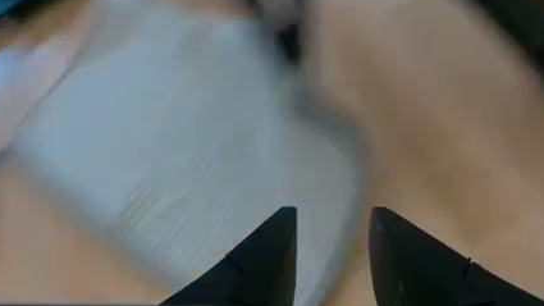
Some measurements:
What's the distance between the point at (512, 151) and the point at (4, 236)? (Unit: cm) Estimated: 40.2 cm.
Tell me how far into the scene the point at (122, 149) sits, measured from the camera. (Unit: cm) Estimated at 35.8 cm.
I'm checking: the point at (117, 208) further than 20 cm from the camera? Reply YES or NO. YES
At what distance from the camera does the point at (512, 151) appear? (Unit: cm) 23.4 cm or so.
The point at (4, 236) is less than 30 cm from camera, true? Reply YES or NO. NO
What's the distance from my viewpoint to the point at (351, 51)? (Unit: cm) It's roughly 31.0 cm from the lens.
